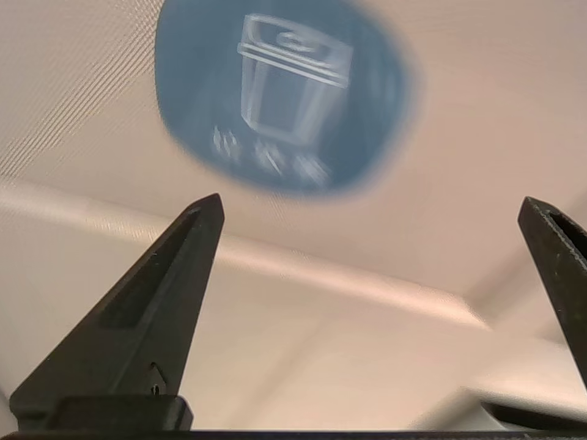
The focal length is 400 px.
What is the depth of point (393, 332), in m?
0.264
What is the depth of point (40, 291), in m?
0.228
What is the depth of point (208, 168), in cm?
18.4
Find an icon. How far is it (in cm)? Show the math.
Position in the image: (284, 97)
Opposite edges: (241, 75), (346, 100)
Apparent size = √((346 − 241)² + (100 − 75)²) = 108 px
Actual size ≈ 4.0 cm
Depth = focal length × actual size / apparent size = 400 × 4.0 / 108 = 14.8 cm
